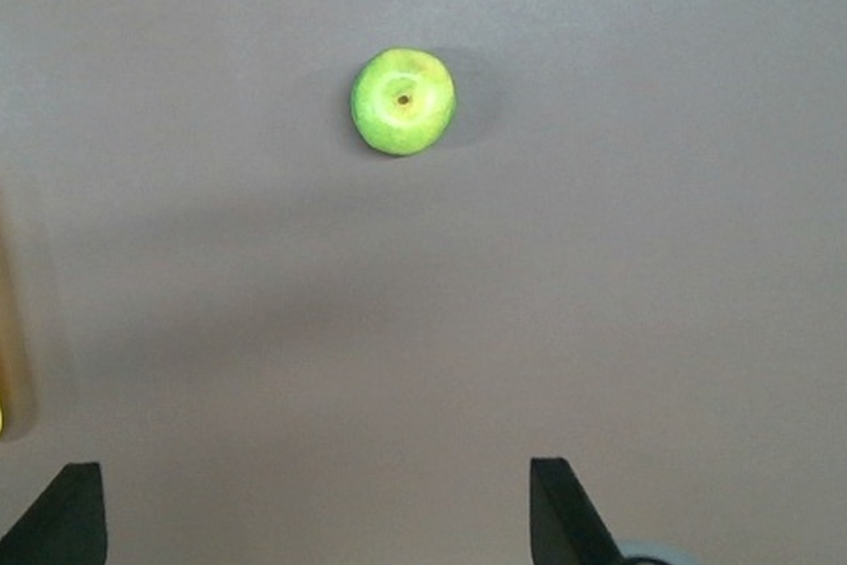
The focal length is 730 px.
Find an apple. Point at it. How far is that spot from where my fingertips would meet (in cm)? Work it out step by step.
Where the fingertips would meet: at (317, 474), depth ~ 16.4 cm
Apple: at (404, 96), depth ~ 53.4 cm
Ahead = object depth - fingertip depth = 53.4 - 16.4 = 37.0 cm
Right of the fingertips ~ 4.0 cm
Down from the fingertips ~ -14.4 cm
Straight-line distance = sqrt(ahead**2 + right**2 + down**2) = sqrt(37.0**2 + 4.0**2 + (-14.4)**2) = 39.9 cm
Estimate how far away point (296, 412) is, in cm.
65.2
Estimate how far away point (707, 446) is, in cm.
63.9
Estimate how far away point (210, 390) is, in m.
0.652
